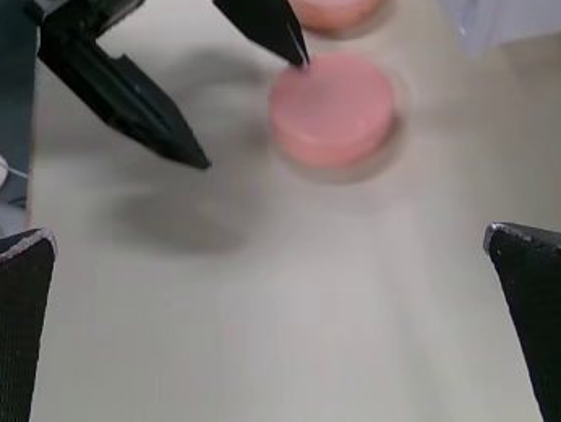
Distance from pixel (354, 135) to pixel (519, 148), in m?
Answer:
The distance is about 0.069 m.
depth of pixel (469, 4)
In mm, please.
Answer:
Around 196 mm.
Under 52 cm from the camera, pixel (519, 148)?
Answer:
yes
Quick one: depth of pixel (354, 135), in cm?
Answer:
The depth is 26.8 cm.
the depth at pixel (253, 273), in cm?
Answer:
Estimated at 24.8 cm.
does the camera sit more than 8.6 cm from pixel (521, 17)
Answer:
yes
